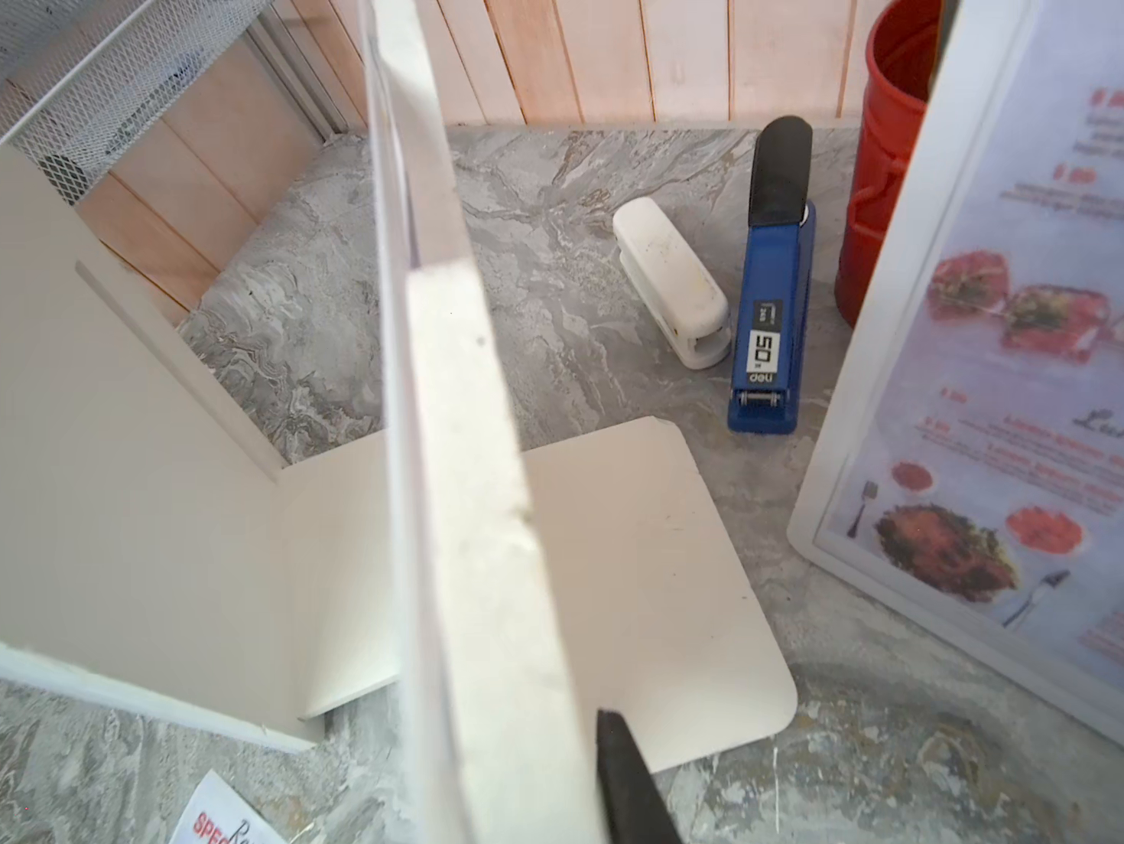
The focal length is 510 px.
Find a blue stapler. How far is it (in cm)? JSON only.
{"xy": [784, 218], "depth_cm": 25.4}
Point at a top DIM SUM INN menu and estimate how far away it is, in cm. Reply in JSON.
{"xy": [1085, 464], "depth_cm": 13.3}
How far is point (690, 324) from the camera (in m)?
0.265
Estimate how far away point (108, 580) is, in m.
0.173
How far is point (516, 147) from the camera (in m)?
0.458
